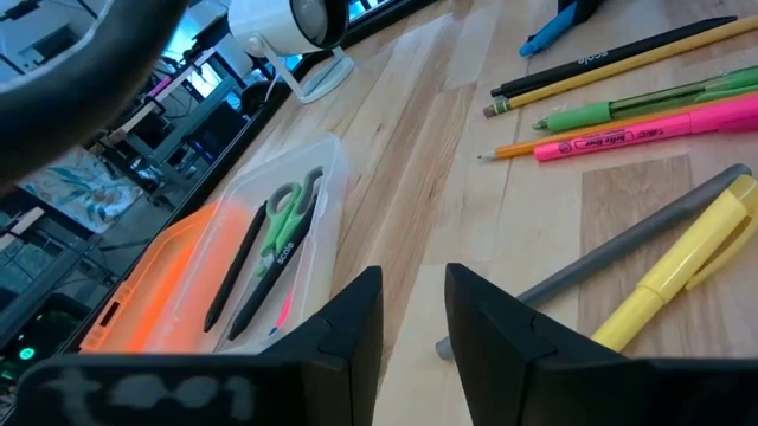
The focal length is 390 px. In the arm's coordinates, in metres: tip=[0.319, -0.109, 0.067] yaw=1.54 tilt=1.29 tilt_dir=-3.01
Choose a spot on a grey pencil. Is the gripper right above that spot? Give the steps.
Grey pencil: at (633, 233)
Going straight down, the gripper lands at: (502, 398)
Gap right in the picture ≈ 0.073 m
Gap up in the picture ≈ 0.050 m
Picture right, in the arm's axes = (cos(yaw), sin(yaw)) = (cos(1.54), sin(1.54)) = (0.031, 1.000)
Picture up, in the arm's axes = (-sin(yaw), cos(yaw)) = (-1.000, 0.031)
Move = gap right × picture right + gap up × picture up = 0.073 × (0.031, 1.000) + 0.050 × (-1.000, 0.031) = (-0.048, 0.075) m
Goal = tip + move = (0.319, -0.109) + (-0.048, 0.075) = (0.271, -0.034) m
Length of the move = √((-0.048)² + 0.075²) = 0.089 m
Lined up (within 0.02 m)? 0.089 ≥ 0.02, so no
